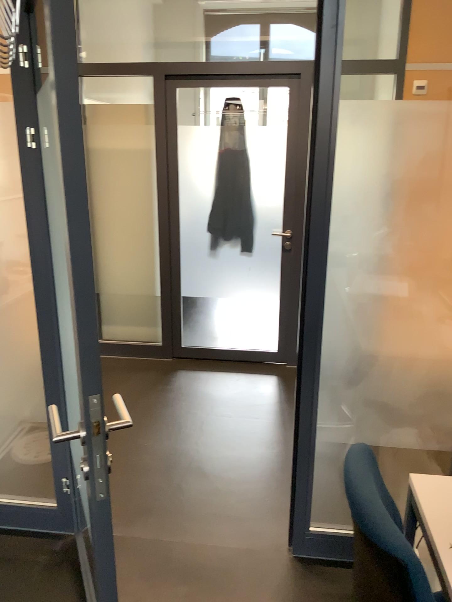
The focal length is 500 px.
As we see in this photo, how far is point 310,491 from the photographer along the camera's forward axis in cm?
228

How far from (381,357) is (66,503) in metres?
1.46

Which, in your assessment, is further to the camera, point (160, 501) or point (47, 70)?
point (160, 501)

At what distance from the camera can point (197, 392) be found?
11.2ft

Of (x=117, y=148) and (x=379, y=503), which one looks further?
(x=117, y=148)

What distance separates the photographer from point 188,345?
3.89m

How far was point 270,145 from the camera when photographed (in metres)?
3.44

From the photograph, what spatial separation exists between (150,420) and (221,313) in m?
1.09

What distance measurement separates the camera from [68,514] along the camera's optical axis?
2135 millimetres

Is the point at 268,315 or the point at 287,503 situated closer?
the point at 287,503

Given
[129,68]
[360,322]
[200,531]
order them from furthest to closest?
1. [129,68]
2. [200,531]
3. [360,322]

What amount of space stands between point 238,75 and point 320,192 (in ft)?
6.52

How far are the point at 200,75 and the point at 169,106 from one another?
11.5 inches

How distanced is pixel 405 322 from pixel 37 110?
56.2 inches

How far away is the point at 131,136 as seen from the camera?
3.58 meters

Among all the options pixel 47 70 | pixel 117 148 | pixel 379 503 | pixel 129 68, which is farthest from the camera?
pixel 117 148

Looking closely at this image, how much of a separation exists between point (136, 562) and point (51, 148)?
5.23 ft

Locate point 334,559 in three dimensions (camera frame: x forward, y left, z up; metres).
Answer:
(2.01, -0.44, -1.06)

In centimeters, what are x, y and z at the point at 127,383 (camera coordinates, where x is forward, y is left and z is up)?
(357, 70, -63)

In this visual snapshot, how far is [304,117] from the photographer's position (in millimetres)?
3352

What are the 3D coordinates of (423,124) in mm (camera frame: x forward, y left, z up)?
(1582, -627, 537)

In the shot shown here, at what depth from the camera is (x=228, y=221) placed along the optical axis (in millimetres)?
3654

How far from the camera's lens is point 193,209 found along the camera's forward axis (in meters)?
3.64
